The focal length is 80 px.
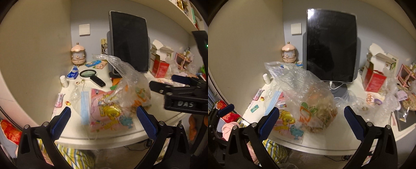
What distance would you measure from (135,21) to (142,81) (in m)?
0.323

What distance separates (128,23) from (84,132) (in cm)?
50.2

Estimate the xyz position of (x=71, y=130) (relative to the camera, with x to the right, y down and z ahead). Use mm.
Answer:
(-108, 159, 224)

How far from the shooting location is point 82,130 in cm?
22.9

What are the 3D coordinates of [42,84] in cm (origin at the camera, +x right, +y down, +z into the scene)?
(-21.5, -0.1, 22.3)

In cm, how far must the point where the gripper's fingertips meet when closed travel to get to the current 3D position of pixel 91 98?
19.2

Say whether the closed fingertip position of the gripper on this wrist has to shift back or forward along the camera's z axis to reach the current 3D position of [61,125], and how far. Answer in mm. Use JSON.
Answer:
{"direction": "back", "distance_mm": 56}

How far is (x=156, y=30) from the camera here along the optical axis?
509 millimetres

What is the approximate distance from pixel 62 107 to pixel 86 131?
0.488ft

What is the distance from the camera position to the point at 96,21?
1.546 ft

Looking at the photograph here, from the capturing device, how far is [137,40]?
13.16 inches

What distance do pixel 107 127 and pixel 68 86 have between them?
0.986 ft

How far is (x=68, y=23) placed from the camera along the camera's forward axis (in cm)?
41.2

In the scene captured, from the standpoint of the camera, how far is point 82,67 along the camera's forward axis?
597 millimetres

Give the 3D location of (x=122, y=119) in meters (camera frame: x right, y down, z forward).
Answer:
(0.068, 0.124, 0.257)

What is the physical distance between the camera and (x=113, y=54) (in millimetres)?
342

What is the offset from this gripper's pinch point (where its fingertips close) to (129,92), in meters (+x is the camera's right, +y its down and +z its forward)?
(0.076, -0.010, 0.091)

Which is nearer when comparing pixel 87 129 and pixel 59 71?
pixel 87 129

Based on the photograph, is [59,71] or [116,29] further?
[59,71]

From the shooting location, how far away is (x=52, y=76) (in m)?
0.300

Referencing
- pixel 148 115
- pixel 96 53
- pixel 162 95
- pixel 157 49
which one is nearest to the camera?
pixel 148 115

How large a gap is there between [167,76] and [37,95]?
75.7 cm

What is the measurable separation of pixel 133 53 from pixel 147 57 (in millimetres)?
96

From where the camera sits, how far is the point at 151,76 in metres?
0.496

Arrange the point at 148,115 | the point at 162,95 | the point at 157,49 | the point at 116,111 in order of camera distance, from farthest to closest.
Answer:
the point at 157,49, the point at 162,95, the point at 116,111, the point at 148,115

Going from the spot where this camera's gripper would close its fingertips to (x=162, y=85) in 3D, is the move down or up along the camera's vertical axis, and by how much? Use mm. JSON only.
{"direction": "up", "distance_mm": 33}

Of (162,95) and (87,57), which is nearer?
(162,95)
